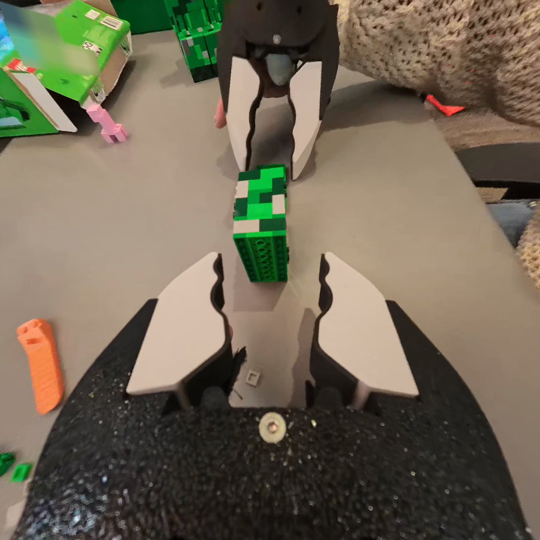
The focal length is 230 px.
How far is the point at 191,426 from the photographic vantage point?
4.9 cm

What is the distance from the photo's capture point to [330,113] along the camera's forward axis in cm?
29.0

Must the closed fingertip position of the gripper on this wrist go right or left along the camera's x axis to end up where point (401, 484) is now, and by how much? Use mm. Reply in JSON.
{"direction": "right", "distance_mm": 23}

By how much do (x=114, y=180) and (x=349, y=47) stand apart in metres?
0.300

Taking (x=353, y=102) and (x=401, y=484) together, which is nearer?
(x=401, y=484)

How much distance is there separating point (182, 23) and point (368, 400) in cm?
48.6

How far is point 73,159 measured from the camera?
0.956 ft

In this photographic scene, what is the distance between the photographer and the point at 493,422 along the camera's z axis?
136 mm

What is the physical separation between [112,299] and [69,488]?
0.592 feet

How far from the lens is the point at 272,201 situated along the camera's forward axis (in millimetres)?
145

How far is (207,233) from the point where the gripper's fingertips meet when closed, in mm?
102

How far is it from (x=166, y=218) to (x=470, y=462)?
254 millimetres

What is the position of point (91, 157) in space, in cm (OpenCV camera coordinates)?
(-22.8, -14.4, 29.0)

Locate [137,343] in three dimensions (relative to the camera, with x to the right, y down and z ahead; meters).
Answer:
(-0.042, 0.024, 0.073)

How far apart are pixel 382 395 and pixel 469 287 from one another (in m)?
0.169

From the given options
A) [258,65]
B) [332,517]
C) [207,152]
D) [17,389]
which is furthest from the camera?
[207,152]

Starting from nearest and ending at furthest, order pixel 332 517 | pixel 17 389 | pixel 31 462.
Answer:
pixel 332 517
pixel 31 462
pixel 17 389

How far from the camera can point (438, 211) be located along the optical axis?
0.208 m

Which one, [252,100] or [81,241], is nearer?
[252,100]

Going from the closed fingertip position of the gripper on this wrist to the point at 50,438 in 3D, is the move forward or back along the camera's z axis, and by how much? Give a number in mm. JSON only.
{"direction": "back", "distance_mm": 93}

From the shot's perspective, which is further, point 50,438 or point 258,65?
point 258,65

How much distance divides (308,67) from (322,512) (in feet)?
0.850

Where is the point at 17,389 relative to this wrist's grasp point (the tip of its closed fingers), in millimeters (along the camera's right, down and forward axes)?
(-187, 97, 23)

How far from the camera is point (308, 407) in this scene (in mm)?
148

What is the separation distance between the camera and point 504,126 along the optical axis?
132.4 cm

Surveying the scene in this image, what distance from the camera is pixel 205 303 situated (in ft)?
0.290

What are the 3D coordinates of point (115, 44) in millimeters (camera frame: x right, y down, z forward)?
(-235, -342, 344)
